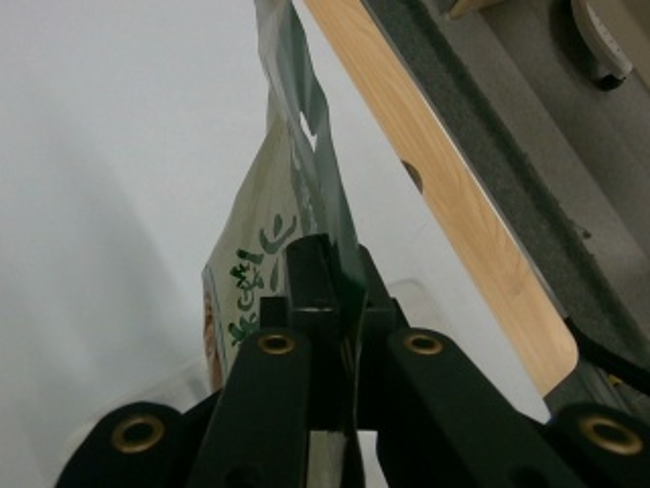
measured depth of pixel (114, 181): 32.7 centimeters
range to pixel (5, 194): 29.5 centimeters
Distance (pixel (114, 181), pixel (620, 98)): 185.4 centimeters
